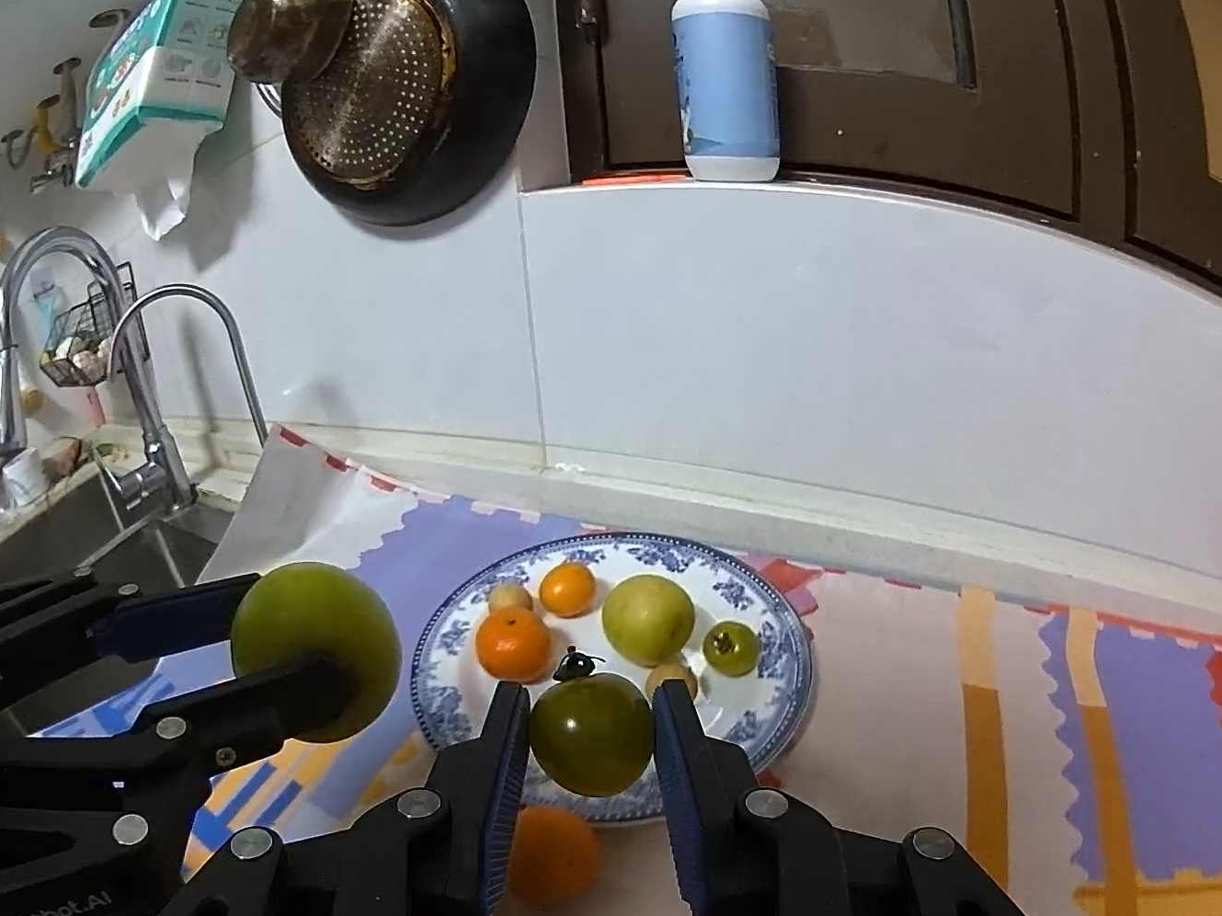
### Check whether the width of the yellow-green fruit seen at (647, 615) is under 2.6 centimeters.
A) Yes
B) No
B

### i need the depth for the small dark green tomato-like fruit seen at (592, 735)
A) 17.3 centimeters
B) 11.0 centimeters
B

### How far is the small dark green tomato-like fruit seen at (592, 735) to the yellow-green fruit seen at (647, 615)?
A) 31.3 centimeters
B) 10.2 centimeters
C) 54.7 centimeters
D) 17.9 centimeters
D

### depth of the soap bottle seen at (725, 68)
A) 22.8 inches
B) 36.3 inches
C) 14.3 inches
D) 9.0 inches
D

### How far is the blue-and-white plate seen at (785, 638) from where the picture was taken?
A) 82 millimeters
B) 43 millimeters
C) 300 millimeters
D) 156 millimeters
C

